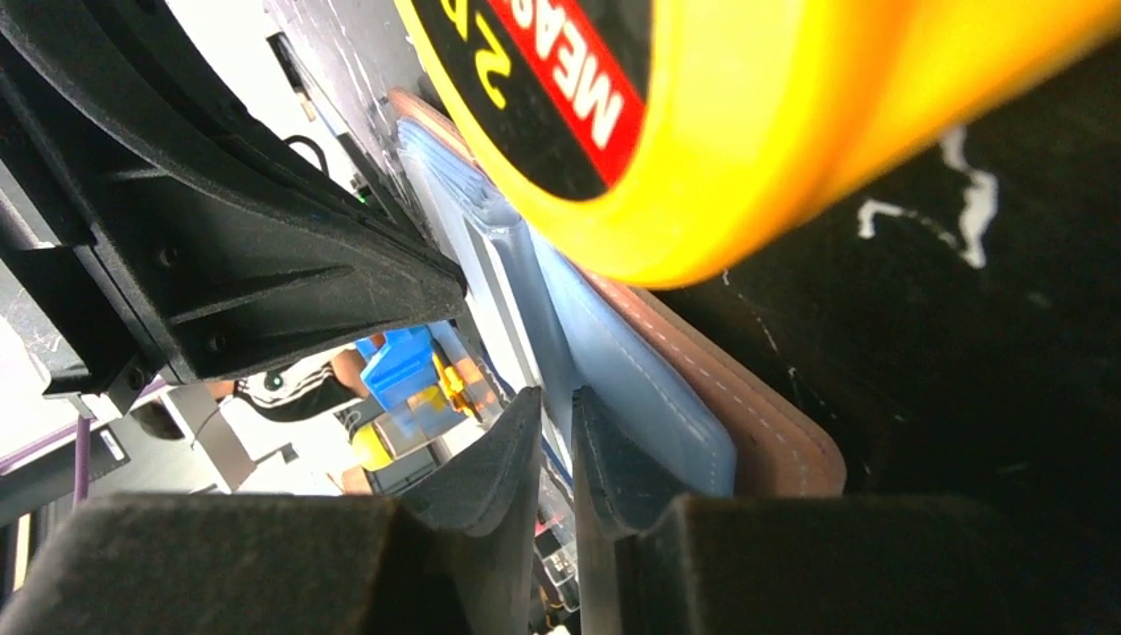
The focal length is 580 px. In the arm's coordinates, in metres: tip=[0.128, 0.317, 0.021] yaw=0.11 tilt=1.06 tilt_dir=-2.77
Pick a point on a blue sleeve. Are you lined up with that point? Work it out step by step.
Blue sleeve: at (636, 384)
Going straight down, the gripper lands at: (554, 396)
Offset right in the image ≈ 0.019 m
Offset up in the image ≈ 0.045 m
Image right, in the arm's axes = (cos(yaw), sin(yaw)) = (cos(0.11), sin(0.11)) = (0.994, 0.110)
Image up, in the arm's axes = (-sin(yaw), cos(yaw)) = (-0.110, 0.994)
Move = offset right * image right + offset up * image up = 0.019 * (0.994, 0.110) + 0.045 * (-0.110, 0.994) = (0.014, 0.047) m
New position = tip + move = (0.128, 0.317) + (0.014, 0.047) = (0.142, 0.364) m
Distance to move = sqrt(0.014^2 + 0.047^2) = 0.049 m
Lined up (within 0.02 m)? 0.049 >= 0.02, so no
